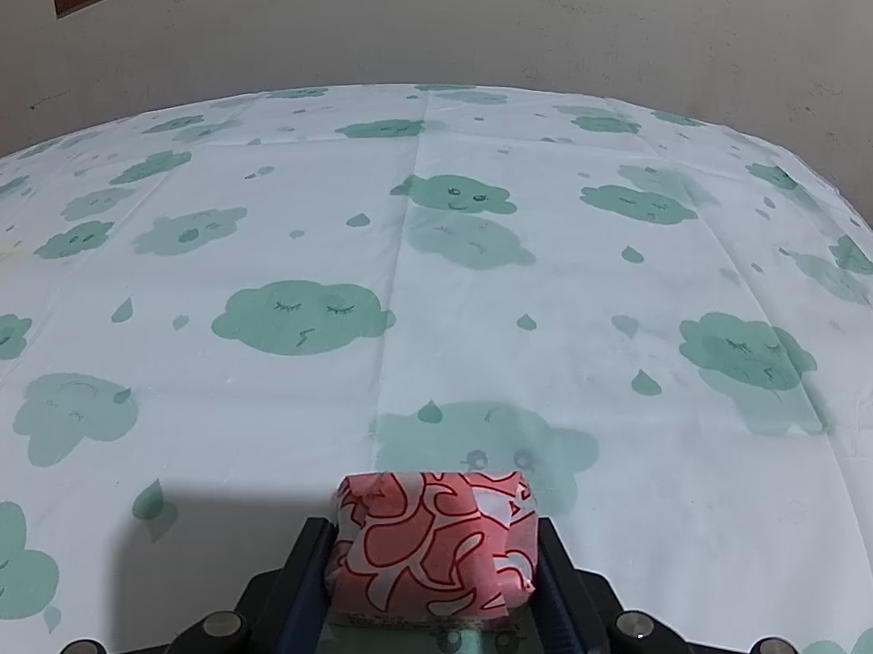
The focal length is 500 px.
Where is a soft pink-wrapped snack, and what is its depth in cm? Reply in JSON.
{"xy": [428, 545], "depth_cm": 9.9}
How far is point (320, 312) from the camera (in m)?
0.19
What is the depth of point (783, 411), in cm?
15.5
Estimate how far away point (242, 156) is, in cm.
29.7
